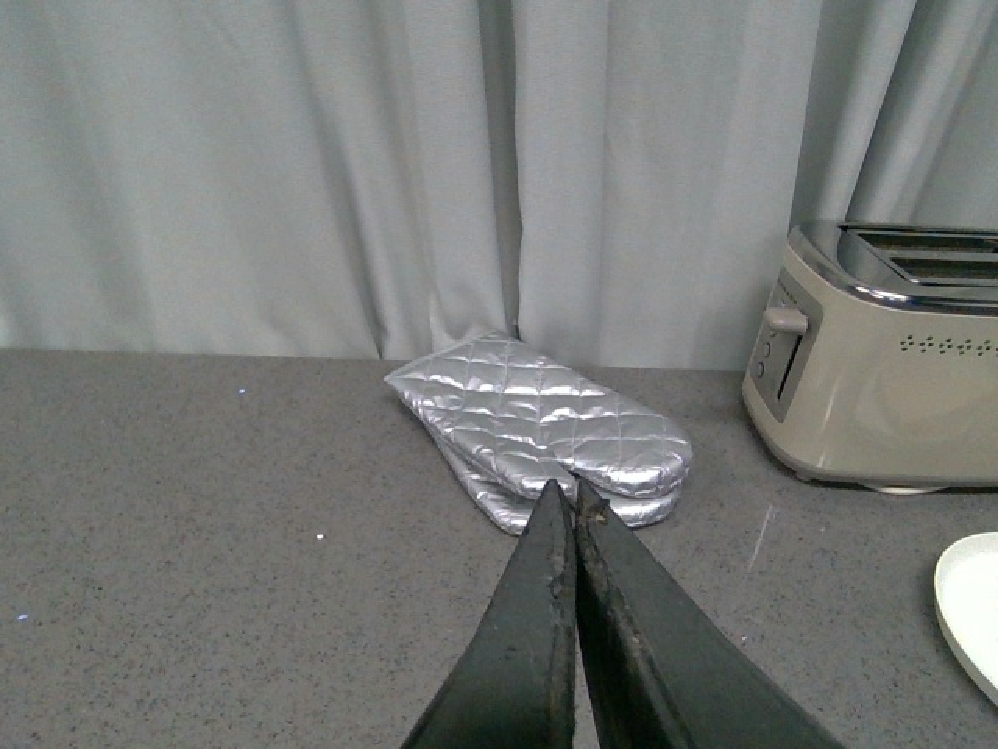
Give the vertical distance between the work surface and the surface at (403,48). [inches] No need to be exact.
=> The surface at (403,48) is 12 in above the work surface.
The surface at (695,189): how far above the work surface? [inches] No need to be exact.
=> Measured up from the work surface, the surface at (695,189) is at 8 in.
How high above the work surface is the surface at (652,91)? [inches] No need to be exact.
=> The surface at (652,91) is 11 in above the work surface.
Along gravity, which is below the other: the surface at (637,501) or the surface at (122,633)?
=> The one that's lower is the surface at (122,633).
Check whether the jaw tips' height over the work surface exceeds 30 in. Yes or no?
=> No
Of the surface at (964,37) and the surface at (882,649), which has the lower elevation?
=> The one that's lower is the surface at (882,649).
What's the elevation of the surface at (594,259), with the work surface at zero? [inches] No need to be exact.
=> Measured up from the work surface, the surface at (594,259) is at 5 in.
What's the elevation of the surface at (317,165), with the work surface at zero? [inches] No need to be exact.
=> The surface at (317,165) is 8 in above the work surface.
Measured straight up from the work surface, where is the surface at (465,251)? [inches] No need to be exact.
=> Measured up from the work surface, the surface at (465,251) is at 5 in.
